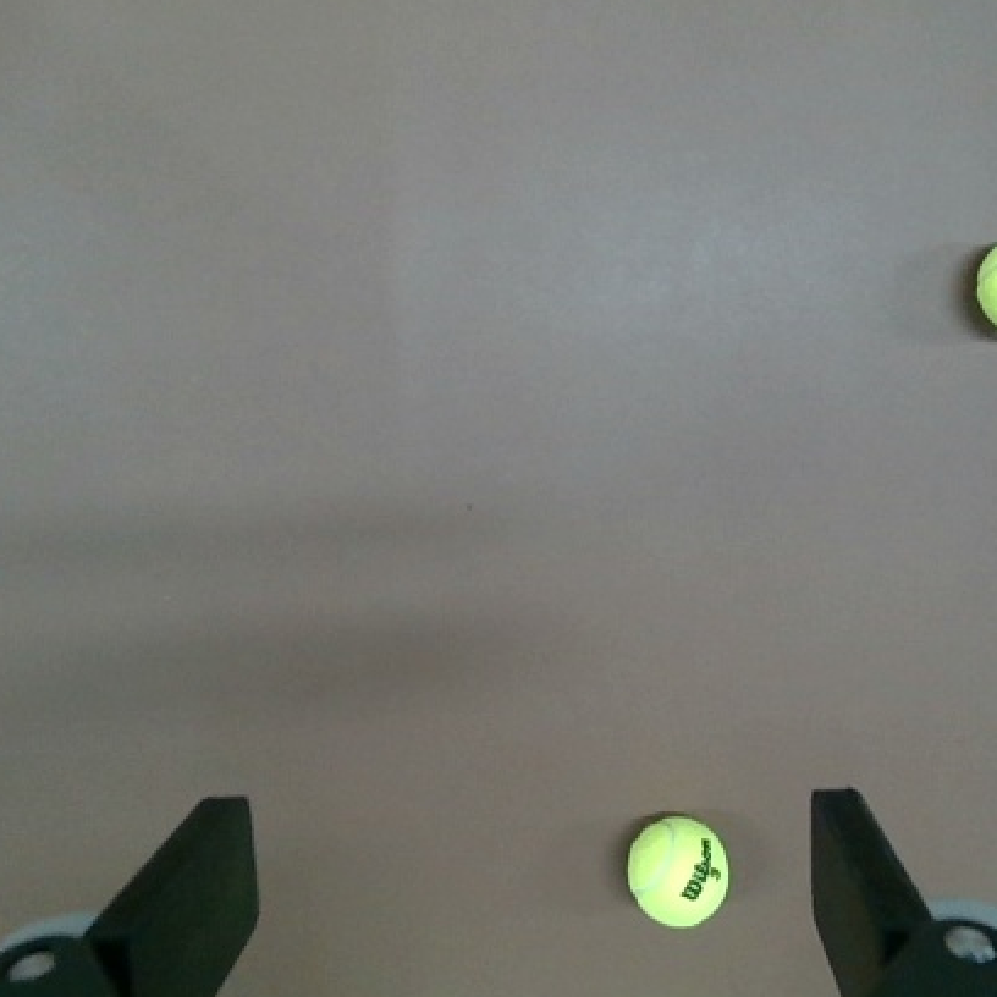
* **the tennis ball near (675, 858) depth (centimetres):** 62
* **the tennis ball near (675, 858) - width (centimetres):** 7
